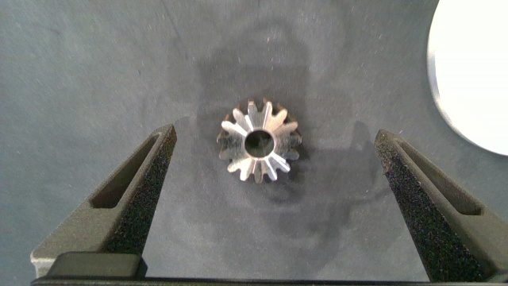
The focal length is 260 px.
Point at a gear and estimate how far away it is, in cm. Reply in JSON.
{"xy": [258, 140], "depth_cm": 14.0}
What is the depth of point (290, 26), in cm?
14.0
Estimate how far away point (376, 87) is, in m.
0.150
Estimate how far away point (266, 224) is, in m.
0.174
